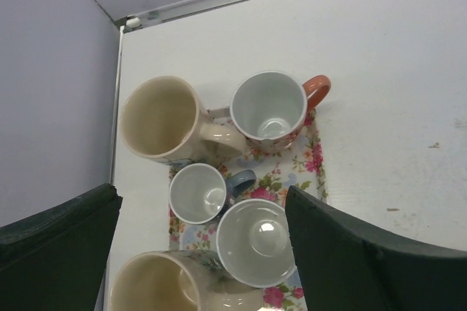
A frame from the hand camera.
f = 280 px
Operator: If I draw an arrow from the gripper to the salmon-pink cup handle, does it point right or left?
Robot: Right.
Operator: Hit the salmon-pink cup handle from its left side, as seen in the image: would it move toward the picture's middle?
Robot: No.
